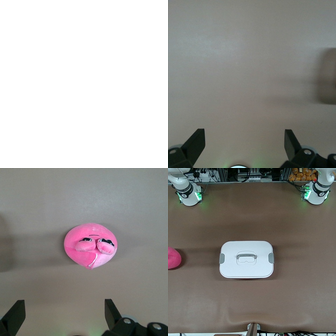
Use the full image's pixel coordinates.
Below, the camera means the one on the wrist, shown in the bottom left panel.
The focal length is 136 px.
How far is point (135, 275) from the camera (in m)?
0.591
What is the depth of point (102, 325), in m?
0.664
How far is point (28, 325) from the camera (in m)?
0.665
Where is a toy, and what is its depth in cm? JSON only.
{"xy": [91, 246], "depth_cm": 36.7}
